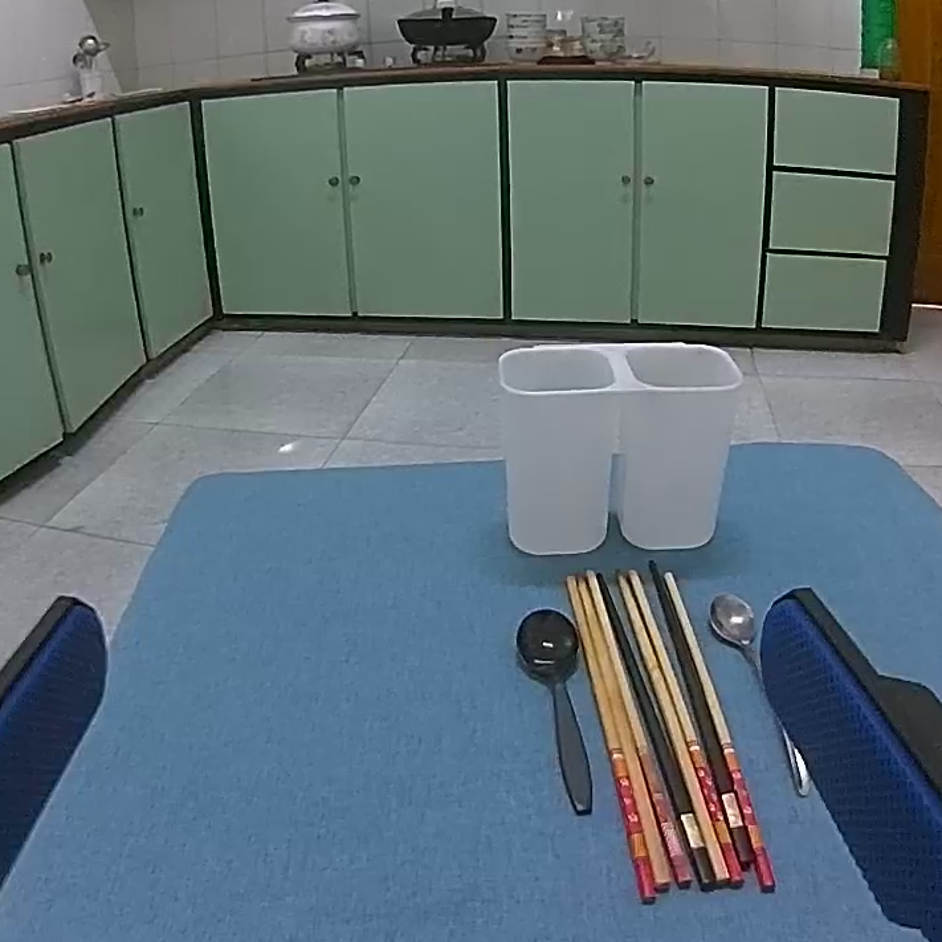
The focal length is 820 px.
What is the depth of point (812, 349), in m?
2.168
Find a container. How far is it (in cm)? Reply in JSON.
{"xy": [547, 435], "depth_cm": 48.4}
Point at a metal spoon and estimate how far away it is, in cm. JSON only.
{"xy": [732, 614], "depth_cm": 44.0}
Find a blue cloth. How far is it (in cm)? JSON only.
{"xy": [312, 925], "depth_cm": 27.4}
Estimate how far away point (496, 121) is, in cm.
213.5
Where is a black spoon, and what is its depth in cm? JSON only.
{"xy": [547, 637], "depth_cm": 43.0}
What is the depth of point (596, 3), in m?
2.418
